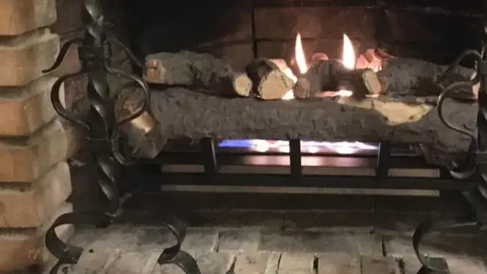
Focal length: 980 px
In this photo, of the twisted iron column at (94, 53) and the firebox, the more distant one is the firebox.
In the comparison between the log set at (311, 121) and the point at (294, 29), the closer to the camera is the log set at (311, 121).
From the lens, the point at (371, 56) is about 1.6m away.
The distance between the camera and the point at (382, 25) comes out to 1.7m.
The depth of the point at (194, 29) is 1.7m.
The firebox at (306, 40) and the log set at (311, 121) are 0.3m apart.
